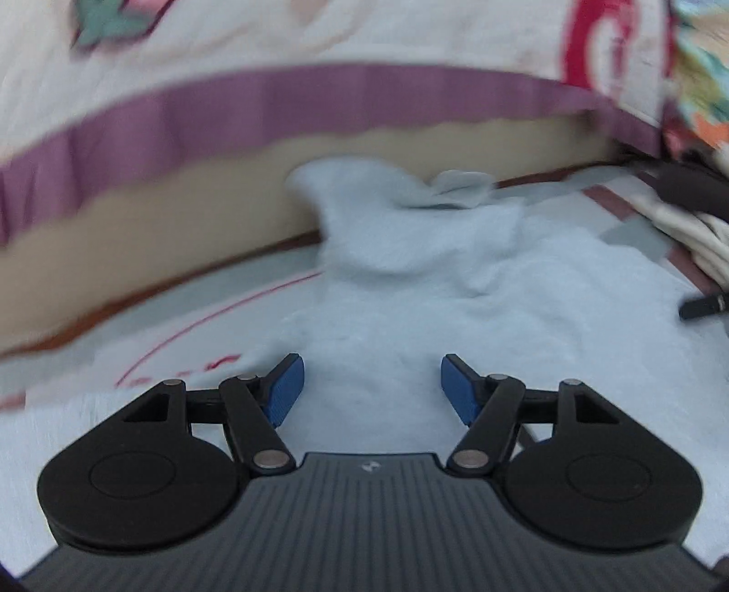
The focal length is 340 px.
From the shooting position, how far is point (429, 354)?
0.557ft

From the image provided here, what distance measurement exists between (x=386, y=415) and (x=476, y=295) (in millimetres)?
95

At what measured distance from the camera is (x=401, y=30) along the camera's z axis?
0.638 feet

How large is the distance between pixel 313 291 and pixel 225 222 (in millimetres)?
96

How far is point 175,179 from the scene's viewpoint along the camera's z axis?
20.2 centimetres

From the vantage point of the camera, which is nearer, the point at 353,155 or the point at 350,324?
the point at 350,324

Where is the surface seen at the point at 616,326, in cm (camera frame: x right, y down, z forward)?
(16.8, 2.9, 18.2)

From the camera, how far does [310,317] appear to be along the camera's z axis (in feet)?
0.610

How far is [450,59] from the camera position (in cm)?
22.2

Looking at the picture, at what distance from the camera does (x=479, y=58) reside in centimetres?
22.8

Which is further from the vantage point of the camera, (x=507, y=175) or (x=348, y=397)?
(x=507, y=175)

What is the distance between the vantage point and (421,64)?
0.714 ft

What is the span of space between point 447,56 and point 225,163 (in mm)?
190

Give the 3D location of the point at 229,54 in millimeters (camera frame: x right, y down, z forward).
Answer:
(-88, -145, 165)

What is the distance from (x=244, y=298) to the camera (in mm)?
200

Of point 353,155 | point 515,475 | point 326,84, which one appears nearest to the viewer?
point 515,475

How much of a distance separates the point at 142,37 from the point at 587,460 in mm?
275

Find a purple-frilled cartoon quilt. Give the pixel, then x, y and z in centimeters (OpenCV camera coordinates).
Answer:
[274,105], at (-6.4, -12.0, 20.0)

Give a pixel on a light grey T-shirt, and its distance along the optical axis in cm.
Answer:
[410, 292], 20.2 cm
